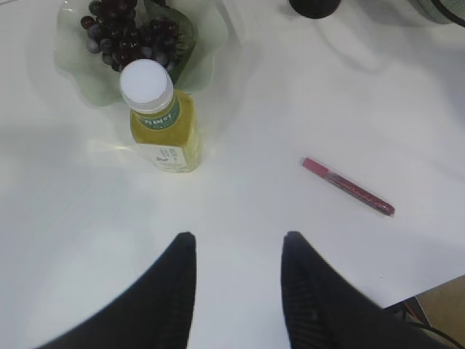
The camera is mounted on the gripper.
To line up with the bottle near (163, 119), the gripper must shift left.
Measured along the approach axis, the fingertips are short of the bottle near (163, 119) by 207 millimetres.
